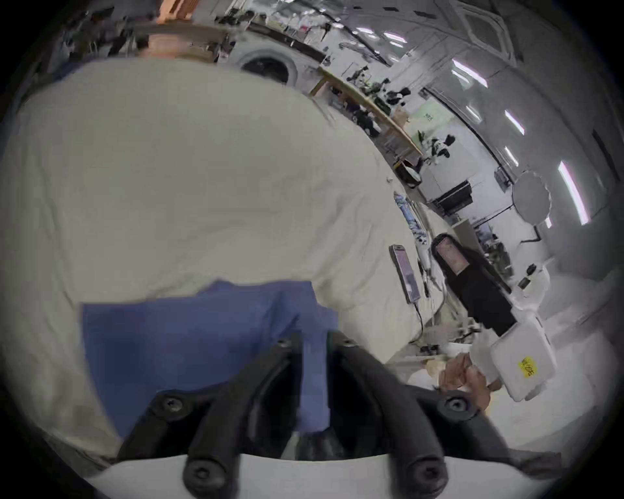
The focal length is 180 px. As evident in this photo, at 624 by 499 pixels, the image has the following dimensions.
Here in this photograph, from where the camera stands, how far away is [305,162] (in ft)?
1.278

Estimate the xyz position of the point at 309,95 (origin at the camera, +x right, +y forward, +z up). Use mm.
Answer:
(-15, 752, 811)

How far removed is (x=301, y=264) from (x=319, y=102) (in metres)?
0.919

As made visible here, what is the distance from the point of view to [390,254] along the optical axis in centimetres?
44.6

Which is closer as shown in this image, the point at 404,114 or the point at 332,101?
the point at 404,114

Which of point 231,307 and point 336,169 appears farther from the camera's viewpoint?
point 336,169

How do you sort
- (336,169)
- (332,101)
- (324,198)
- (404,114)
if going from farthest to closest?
1. (332,101)
2. (404,114)
3. (336,169)
4. (324,198)

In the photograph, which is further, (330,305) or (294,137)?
(294,137)

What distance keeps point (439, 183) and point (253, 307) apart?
498.2 centimetres

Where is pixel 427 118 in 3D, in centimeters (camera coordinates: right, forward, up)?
(295.6, 334.3, 339.1)

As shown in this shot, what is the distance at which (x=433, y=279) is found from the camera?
1.828 ft

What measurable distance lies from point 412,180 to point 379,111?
102.73 inches

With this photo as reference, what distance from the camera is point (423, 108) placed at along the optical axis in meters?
3.400

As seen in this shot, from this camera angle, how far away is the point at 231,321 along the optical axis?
158mm

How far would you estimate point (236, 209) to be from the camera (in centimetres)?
23.5

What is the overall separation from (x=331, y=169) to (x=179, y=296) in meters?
0.431

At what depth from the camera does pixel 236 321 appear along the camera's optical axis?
0.157 meters

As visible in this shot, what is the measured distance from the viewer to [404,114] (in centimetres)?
179.8

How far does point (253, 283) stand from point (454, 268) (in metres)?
0.227

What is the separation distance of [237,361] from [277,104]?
0.668 meters

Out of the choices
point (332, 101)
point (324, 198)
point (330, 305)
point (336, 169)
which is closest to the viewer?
point (330, 305)

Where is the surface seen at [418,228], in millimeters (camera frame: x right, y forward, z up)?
(437, 681, 87)

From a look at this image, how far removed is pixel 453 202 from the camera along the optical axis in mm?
4752
